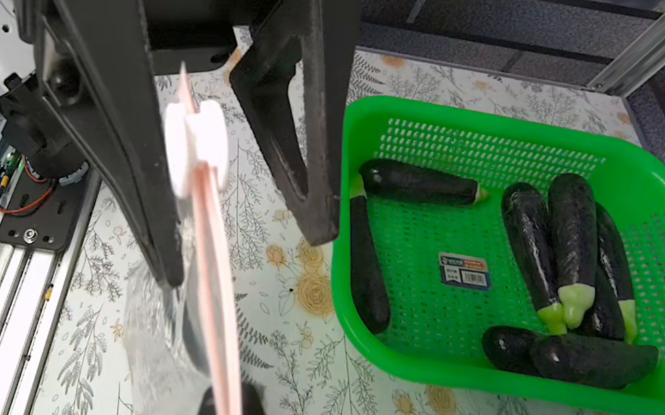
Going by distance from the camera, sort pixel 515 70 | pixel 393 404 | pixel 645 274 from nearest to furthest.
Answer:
pixel 393 404
pixel 645 274
pixel 515 70

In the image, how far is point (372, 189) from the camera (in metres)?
0.550

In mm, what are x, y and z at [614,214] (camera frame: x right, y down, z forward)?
(305, 1, 614)

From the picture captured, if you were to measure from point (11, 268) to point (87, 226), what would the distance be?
0.264 ft

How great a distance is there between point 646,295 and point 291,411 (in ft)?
1.277

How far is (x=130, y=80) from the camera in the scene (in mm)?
102

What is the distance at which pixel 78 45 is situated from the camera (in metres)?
0.094

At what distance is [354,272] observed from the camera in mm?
479

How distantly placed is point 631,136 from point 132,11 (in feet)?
2.576

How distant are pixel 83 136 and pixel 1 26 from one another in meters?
0.287

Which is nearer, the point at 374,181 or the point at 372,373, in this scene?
the point at 372,373

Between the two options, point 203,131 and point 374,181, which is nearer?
point 203,131

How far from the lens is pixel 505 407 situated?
20.27 inches

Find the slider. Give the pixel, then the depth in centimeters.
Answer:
[195,149], 10.8 centimeters

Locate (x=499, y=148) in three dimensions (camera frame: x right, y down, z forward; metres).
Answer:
(0.177, -0.066, 0.569)

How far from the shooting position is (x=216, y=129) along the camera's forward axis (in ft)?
0.359

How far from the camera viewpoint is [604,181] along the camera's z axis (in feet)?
1.984

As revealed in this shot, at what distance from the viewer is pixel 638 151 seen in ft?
1.920
